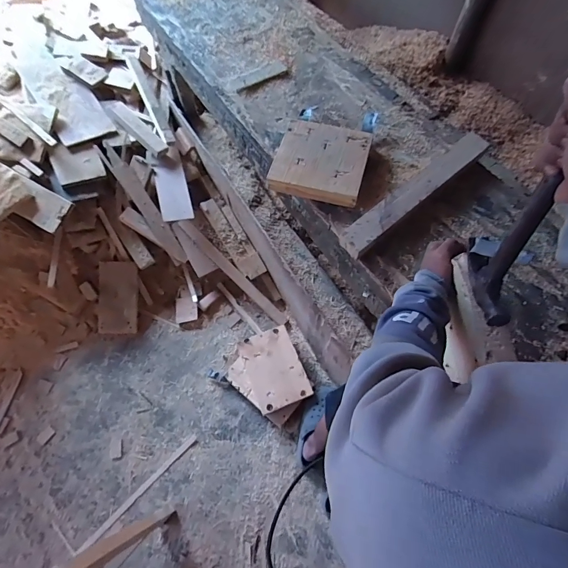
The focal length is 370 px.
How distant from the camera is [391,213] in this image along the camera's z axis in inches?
30.96

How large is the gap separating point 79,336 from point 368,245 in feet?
3.96

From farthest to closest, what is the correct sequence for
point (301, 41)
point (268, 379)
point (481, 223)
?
point (268, 379), point (301, 41), point (481, 223)

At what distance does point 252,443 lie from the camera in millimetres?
1295

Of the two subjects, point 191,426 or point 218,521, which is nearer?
point 218,521

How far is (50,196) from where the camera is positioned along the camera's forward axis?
1295 millimetres

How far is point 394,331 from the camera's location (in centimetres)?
45.2

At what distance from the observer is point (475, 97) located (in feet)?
4.14

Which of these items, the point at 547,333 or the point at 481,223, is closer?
the point at 547,333

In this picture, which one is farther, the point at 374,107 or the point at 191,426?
the point at 191,426

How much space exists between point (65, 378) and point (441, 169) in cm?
142.8

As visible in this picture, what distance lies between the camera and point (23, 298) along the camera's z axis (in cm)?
139.8

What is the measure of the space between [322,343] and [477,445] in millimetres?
1079

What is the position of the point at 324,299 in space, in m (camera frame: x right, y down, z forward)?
(0.125, 0.046, 1.132)

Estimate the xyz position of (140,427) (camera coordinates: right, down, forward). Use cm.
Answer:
(-50.8, 50.7, 130.7)

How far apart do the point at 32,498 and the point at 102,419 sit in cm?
31.0

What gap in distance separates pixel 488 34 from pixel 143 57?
4.386 ft

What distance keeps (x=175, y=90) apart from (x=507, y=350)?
1440 mm

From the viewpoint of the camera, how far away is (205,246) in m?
1.48

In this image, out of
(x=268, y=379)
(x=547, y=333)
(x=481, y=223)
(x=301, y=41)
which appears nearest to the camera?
(x=547, y=333)

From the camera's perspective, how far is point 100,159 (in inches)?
54.66

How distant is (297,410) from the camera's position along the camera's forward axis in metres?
1.33

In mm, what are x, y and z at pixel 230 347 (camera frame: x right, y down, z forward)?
(-207, 246, 1436)
